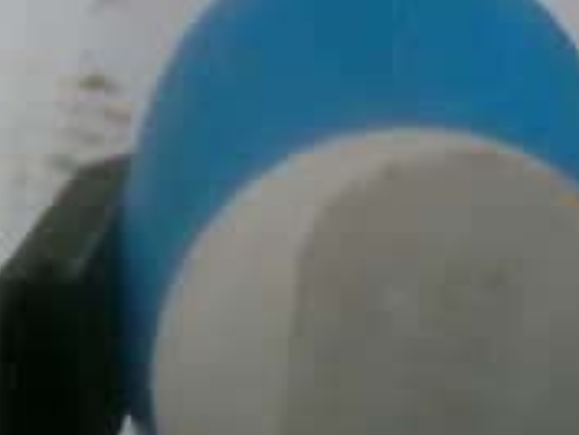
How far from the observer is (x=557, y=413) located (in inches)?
2.47

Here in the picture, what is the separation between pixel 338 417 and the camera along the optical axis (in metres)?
0.061

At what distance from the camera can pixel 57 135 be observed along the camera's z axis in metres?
0.283

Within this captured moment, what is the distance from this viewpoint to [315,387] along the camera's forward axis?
6.1 cm

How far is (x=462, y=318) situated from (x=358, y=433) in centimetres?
1.3

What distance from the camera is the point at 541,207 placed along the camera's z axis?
0.204 feet

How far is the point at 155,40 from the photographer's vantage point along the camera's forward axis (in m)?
0.276

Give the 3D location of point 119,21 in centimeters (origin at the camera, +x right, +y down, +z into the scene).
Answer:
(-6.7, -7.8, 27.6)

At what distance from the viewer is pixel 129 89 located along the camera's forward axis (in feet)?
0.916

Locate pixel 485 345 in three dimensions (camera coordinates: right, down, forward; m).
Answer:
(0.017, 0.011, 0.061)

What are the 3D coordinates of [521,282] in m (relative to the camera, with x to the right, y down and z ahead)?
(0.020, 0.006, 0.061)

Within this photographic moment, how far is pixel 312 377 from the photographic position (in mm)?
61

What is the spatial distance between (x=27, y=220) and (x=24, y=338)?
226mm

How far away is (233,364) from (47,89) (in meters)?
0.244

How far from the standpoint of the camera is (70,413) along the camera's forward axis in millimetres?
79

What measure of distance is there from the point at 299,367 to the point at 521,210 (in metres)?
0.023
